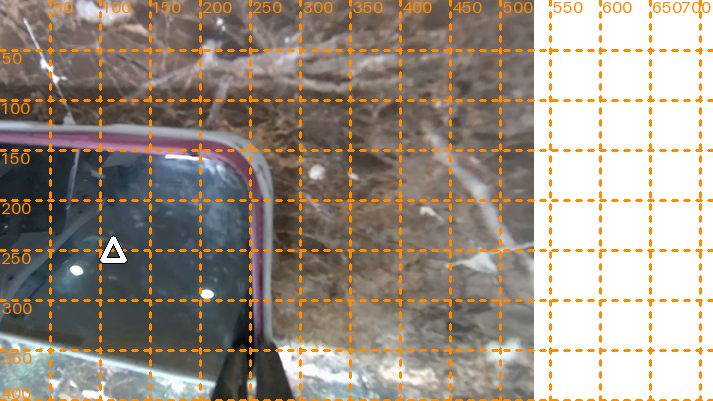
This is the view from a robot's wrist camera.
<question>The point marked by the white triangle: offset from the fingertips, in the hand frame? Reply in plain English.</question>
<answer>Go 4 centimetres left, 3 centimetres up and 2 centimetres forward.</answer>
